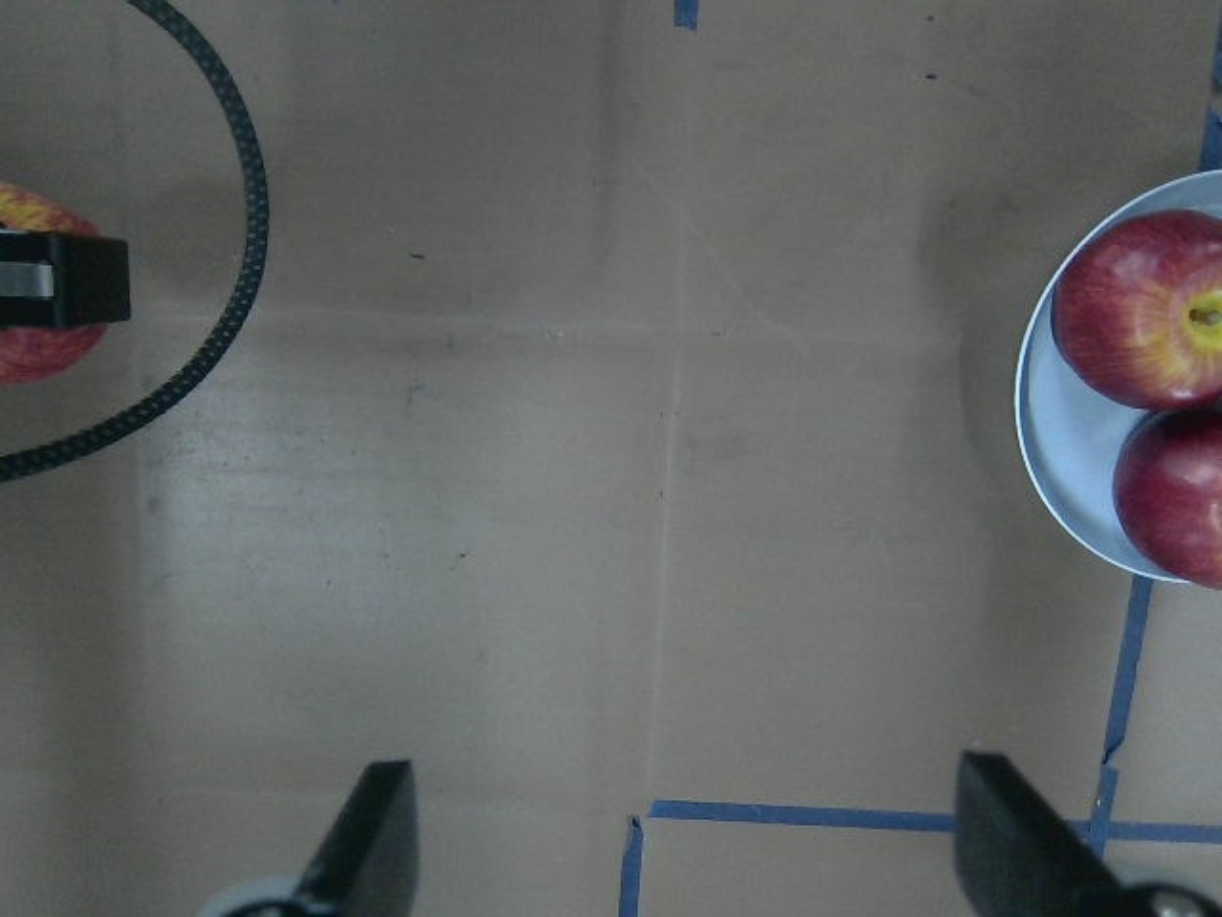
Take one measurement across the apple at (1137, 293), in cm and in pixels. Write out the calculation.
Physical size ≈ 7.5 cm
Edges: (1137, 216), (1137, 407)
Size in the image = 407 - 216 = 191 px
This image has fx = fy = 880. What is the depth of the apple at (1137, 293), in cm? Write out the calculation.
Distance = focal length × physical size / size in the image = 880 × 7.5 / 191 = 34.6 cm
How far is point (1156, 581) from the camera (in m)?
0.424
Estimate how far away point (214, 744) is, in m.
0.443
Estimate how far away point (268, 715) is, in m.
0.440
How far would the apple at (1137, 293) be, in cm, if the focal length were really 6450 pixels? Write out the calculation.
Distance = focal length × physical size / size in the image = 6450 × 7.5 / 191 = 253.3 cm
